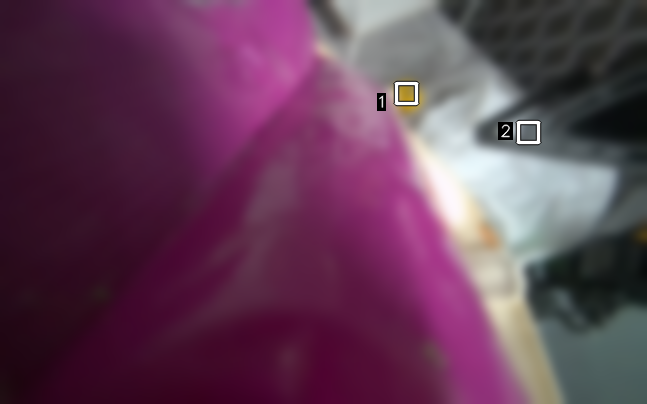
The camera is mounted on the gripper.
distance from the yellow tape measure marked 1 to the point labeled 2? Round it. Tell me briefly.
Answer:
Somewhere around 42 cm.
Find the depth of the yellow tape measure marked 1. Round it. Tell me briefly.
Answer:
Looks like 49 cm.
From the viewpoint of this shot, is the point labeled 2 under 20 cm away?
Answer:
yes
